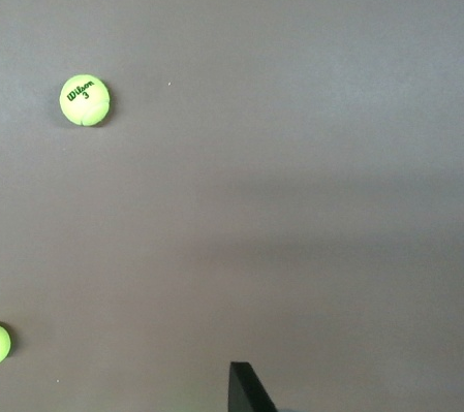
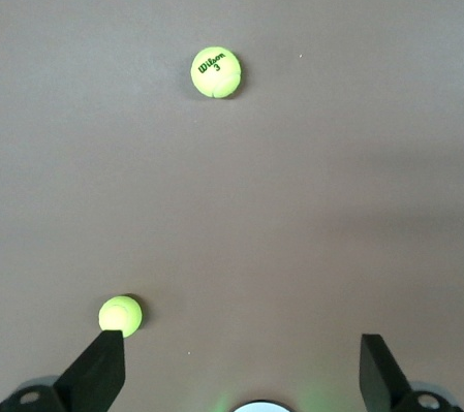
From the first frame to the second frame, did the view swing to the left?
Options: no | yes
yes

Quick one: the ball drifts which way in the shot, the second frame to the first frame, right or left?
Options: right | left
left

